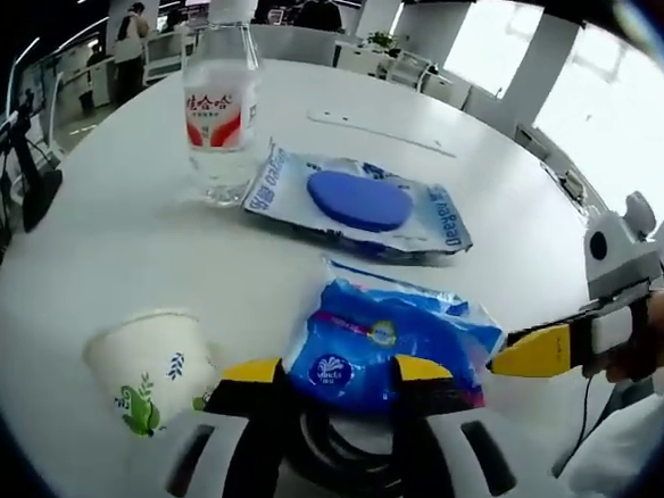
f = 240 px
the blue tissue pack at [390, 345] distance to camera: 12.5 cm
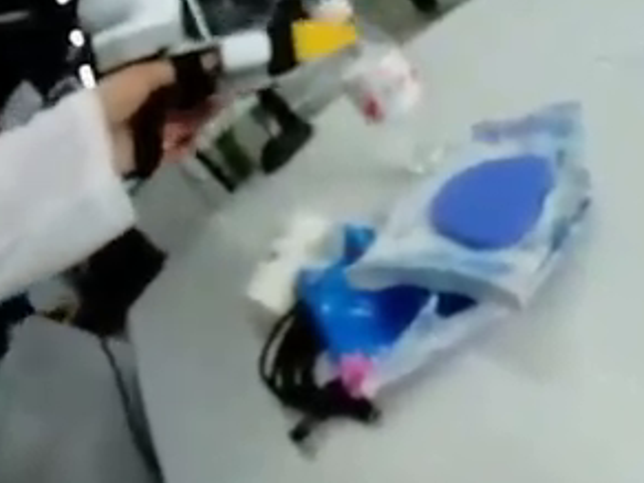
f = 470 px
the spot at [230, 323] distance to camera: 44.4 cm
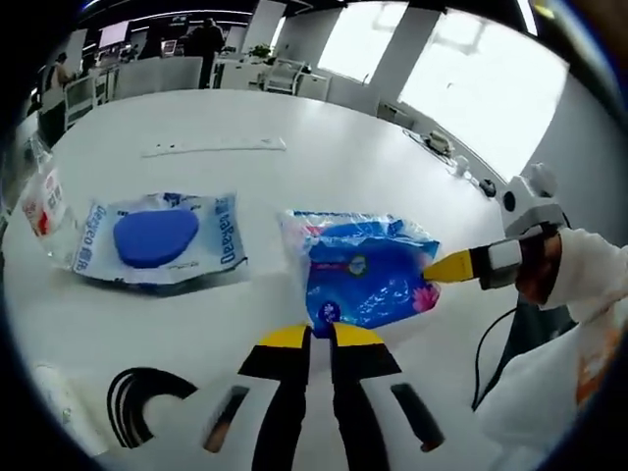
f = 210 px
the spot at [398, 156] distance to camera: 66.4 cm
